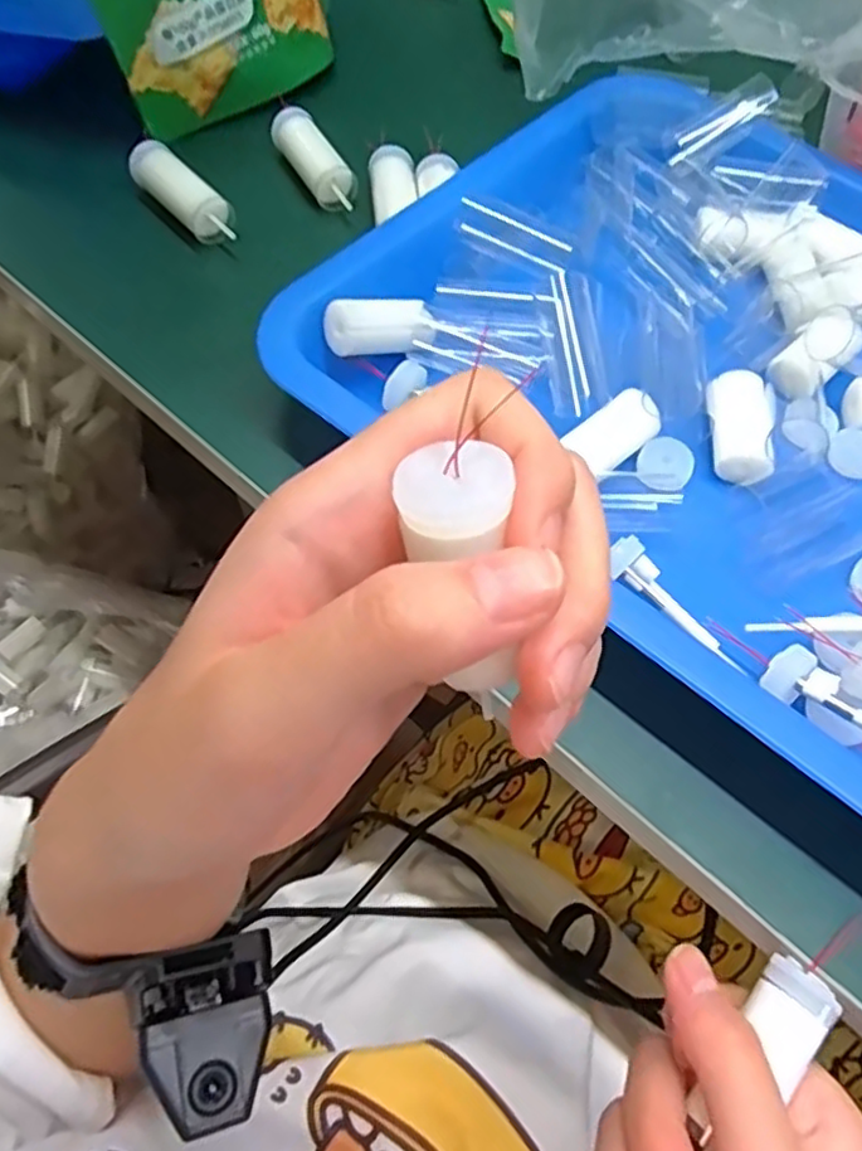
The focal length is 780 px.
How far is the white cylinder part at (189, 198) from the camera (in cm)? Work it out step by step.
Edges: (133, 147), (233, 241)
Actual size ≈ 6.1 cm
Apparent size = √((233 − 133)² + (241 − 147)²) = 137 px
Distance from the camera = focal length × actual size / apparent size = 780 × 6.1 / 137 = 34.7 cm
